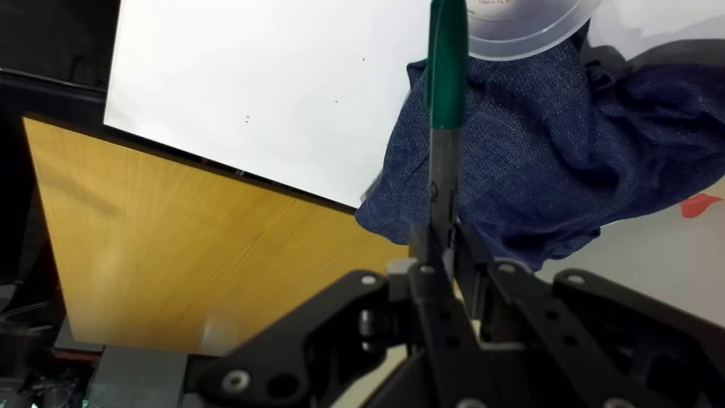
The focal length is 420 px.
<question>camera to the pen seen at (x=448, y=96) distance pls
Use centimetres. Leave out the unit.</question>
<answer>15.4</answer>
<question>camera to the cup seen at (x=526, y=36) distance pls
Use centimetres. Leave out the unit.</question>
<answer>28.3</answer>
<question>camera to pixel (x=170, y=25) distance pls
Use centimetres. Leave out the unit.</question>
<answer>39.2</answer>
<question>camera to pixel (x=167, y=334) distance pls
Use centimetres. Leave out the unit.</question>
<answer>183.1</answer>
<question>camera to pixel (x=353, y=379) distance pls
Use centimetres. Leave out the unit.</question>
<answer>11.5</answer>
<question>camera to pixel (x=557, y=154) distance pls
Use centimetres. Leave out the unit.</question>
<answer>43.9</answer>
